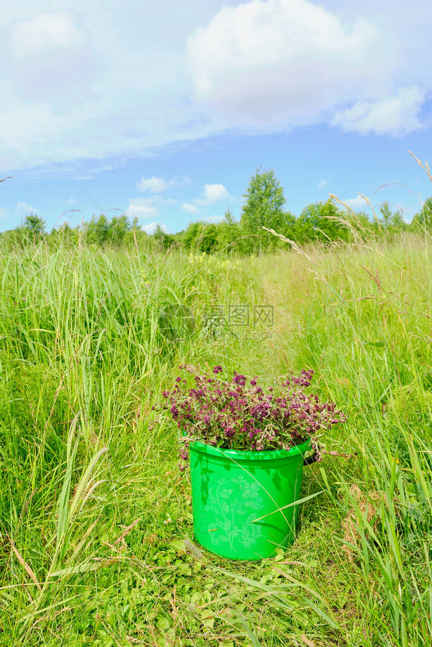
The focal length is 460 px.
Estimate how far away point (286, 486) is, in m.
1.111
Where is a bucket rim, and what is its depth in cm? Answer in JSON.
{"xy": [251, 453], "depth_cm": 105.8}
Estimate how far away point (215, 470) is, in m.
1.112
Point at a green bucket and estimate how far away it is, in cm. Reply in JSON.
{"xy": [245, 500], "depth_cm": 109.1}
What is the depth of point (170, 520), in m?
1.243
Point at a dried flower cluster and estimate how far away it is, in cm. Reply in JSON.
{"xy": [248, 412], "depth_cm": 115.2}
